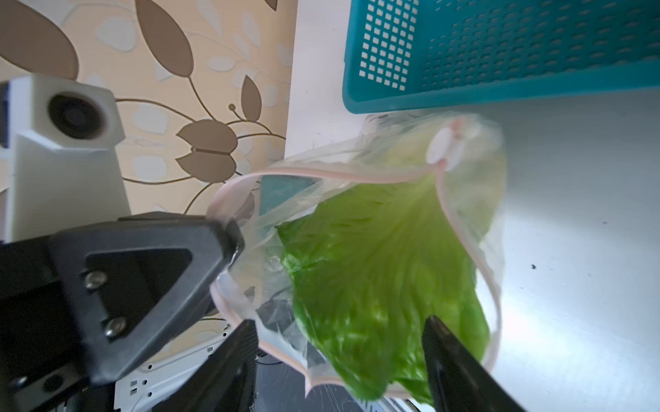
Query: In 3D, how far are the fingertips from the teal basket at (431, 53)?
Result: About 34.9 centimeters.
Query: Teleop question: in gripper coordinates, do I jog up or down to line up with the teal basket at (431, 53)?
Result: Up.
